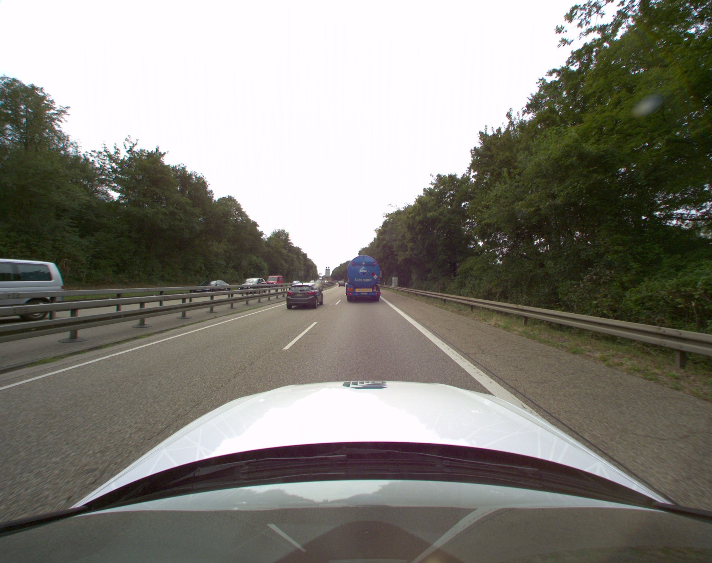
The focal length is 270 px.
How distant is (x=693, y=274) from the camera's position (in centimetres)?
661

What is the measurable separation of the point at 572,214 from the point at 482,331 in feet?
19.4

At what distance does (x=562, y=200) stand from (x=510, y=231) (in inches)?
129

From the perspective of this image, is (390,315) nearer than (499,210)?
Yes

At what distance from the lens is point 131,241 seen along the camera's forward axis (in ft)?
96.6

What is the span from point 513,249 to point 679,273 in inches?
342

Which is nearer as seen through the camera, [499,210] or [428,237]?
[499,210]

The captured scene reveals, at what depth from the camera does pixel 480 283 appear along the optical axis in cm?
1850

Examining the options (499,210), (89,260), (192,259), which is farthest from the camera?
(192,259)

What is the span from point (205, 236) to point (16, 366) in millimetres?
41290

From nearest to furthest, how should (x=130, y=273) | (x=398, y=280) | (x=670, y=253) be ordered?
(x=670, y=253)
(x=130, y=273)
(x=398, y=280)

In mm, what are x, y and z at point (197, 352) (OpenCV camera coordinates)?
(-3553, 1550, 5794)

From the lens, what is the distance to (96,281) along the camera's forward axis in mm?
10589

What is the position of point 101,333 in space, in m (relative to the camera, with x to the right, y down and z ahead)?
(-7.17, 1.47, 7.37)

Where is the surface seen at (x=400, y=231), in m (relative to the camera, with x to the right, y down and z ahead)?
(5.76, -7.06, 38.91)

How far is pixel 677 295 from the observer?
7.08 metres

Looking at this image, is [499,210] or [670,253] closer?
[670,253]

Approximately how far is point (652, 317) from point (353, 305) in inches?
502

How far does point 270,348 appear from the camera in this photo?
603cm

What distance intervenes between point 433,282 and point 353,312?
18.9 m

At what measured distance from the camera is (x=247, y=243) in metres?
60.1

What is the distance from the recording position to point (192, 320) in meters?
10.4

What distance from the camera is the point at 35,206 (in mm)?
20462
